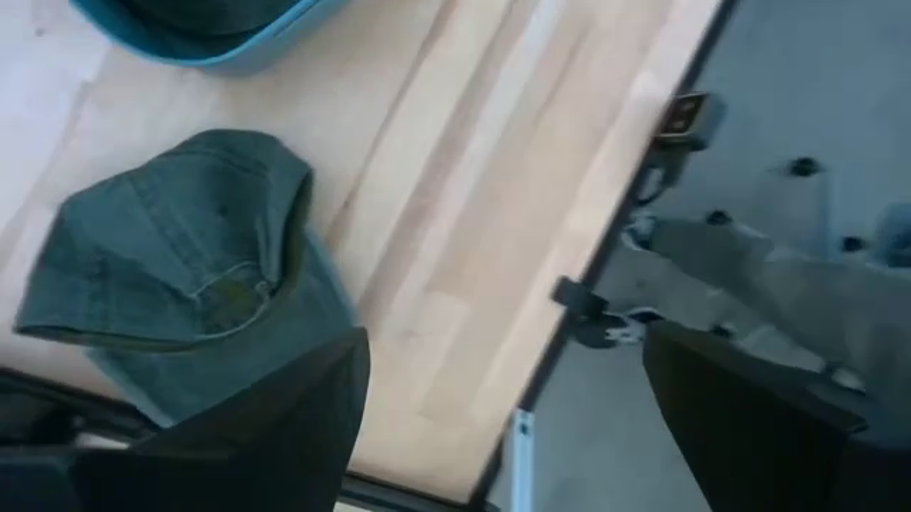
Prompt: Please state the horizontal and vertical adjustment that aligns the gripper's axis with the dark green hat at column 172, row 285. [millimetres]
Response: left: 213 mm, down: 71 mm

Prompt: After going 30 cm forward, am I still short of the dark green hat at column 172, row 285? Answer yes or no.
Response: no

